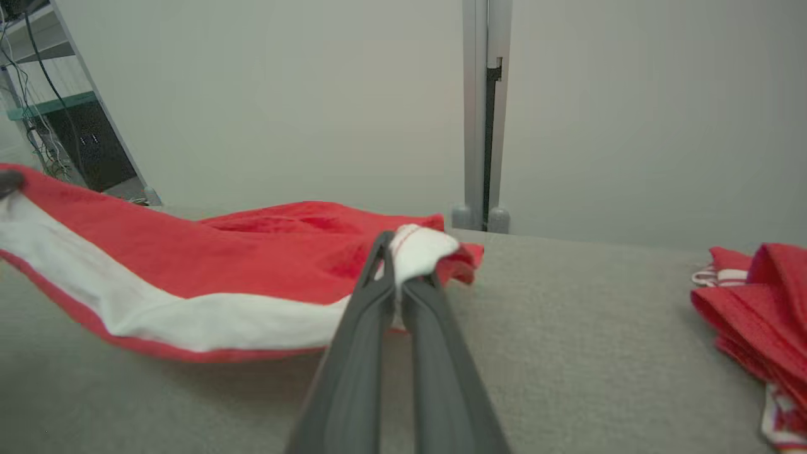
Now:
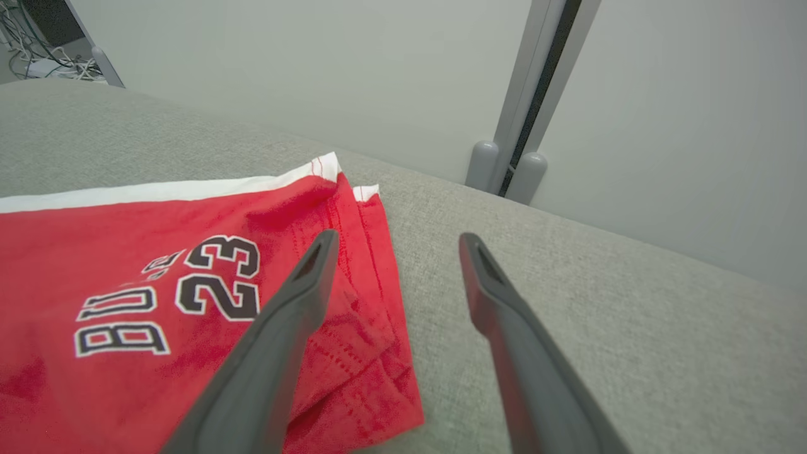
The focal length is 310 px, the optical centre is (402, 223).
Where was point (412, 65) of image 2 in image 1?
[395, 162]
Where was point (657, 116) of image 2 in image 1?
[572, 164]
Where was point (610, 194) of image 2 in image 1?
[564, 227]
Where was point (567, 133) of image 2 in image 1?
[516, 188]
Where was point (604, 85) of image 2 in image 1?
[529, 151]
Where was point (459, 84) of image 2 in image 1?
[430, 169]
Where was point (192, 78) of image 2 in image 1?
[228, 200]
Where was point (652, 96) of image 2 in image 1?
[562, 151]
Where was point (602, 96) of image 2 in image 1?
[530, 158]
